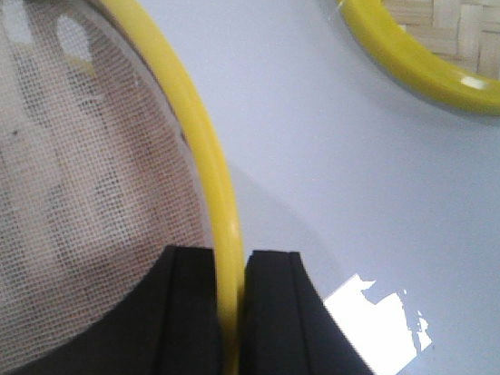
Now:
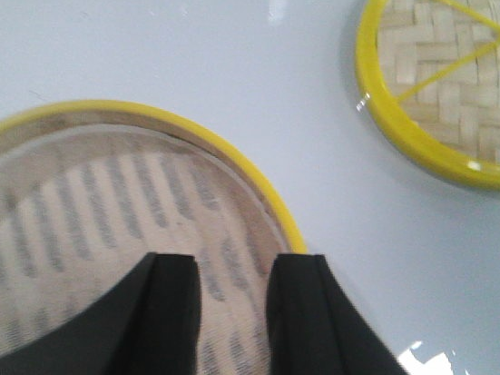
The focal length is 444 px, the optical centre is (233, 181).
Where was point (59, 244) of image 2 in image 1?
out of view
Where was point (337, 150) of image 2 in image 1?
[301, 63]
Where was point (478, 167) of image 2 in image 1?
[477, 85]
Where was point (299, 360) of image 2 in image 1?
on the gripper
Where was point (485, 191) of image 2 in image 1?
[480, 117]
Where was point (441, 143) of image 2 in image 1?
[433, 54]
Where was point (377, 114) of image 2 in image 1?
[353, 15]
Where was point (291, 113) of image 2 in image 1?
[242, 12]
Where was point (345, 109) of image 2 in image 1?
[312, 10]
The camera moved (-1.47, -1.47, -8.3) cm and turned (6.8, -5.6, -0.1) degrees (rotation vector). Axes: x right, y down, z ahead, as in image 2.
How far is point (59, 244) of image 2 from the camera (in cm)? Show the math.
Match in image 1: out of view, so can't triangulate
Estimated depth: about 27.0 cm
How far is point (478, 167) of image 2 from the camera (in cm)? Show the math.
Match in image 1: (477, 85)
Lens distortion: small
Corrected for the turn = (477, 85) rotated by (-6.8, 5.6, 0.1) degrees = (532, 135)
Parallax in x = 532 - 478 = 54 px
Pixels from centre = 532 - 233 = 299 px
Depth = (focal length * move right - pixels from centre * move ahead) / parallax = (444 * (-1.47) - 299 * (-8.3)) / 54 = (-652.68 - (-2481.7)) / 54 = 1829.02 / 54 = 33.9 cm
